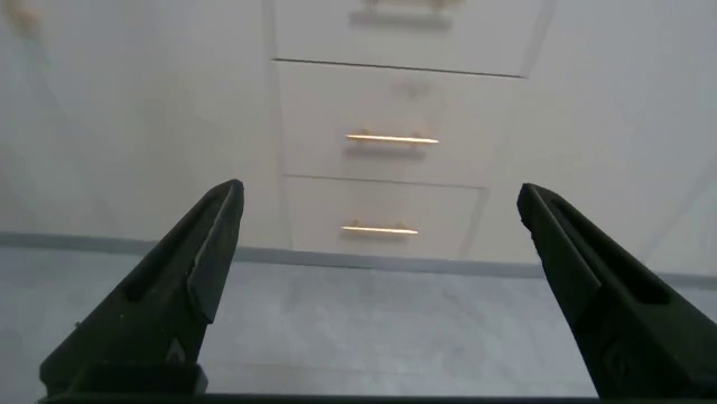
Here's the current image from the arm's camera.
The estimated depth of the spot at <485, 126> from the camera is 624 millimetres.
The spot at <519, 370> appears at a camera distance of 744 millimetres.
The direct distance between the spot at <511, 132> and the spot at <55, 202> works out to 903 millimetres.
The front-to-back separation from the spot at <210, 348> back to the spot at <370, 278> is 138 millimetres.
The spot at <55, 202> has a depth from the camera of 750 millimetres.
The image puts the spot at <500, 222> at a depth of 767 millimetres.
